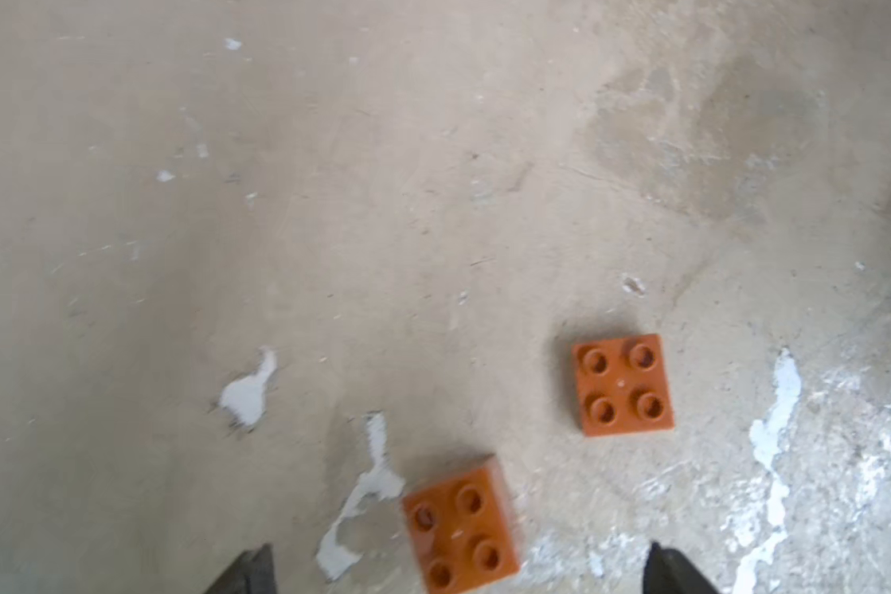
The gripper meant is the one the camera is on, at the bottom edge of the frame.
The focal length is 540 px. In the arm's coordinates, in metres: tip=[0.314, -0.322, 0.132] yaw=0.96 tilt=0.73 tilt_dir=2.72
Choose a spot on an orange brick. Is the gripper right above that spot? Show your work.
Orange brick: at (460, 529)
Where the gripper would land: (507, 511)
Gap right in the image ≈ -0.015 m
Gap up in the image ≈ -0.005 m
Image right, in the arm's axes = (cos(yaw), sin(yaw)) = (cos(0.96), sin(0.96)) = (0.574, 0.819)
Image up, in the arm's axes = (-sin(yaw), cos(yaw)) = (-0.819, 0.574)
Move = gap right × image right + gap up × image up = -0.015 × (0.574, 0.819) + (-0.005) × (-0.819, 0.574) = (-0.005, -0.015) m
Target = tip + move = (0.314, -0.322) + (-0.005, -0.015) = (0.309, -0.337) m
Length of the move = √((-0.005)² + (-0.015)²) = 0.016 m
Lined up (within 0.02 m)? 0.016 < 0.02, so yes
